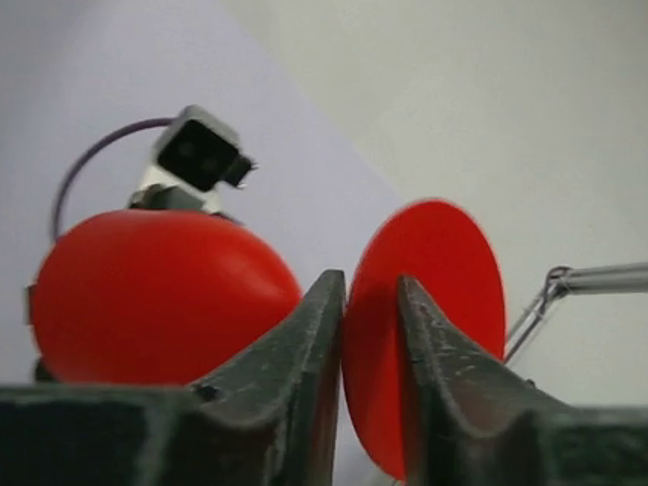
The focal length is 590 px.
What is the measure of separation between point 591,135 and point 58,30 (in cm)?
96.2

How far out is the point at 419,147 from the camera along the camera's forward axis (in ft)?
3.36

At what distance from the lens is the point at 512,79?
1.09 meters

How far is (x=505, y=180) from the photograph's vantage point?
3.504 ft

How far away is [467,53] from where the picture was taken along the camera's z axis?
106.9 cm

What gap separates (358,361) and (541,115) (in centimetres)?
108.1

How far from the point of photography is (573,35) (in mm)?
1140

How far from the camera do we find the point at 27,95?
0.86 meters

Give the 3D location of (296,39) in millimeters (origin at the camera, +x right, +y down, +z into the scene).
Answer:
(-44, -339, 977)

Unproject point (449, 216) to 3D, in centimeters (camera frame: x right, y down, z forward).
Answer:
(3.7, -0.8, 17.1)

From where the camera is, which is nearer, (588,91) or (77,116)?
(77,116)

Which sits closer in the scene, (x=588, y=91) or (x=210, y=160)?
(x=210, y=160)

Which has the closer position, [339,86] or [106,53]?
[106,53]

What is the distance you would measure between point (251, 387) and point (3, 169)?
0.89 meters

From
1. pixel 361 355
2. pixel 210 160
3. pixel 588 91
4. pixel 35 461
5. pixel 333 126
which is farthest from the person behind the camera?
pixel 588 91

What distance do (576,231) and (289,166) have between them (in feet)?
1.88

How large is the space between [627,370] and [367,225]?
605 mm

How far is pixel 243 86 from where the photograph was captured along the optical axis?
93.5 cm

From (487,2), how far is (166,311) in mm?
1061

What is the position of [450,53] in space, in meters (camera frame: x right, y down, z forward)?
(0.235, -0.350, 1.058)

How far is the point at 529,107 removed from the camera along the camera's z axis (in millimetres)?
1096

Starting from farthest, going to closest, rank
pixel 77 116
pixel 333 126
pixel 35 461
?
pixel 333 126
pixel 77 116
pixel 35 461

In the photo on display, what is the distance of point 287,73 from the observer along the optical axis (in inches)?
37.86
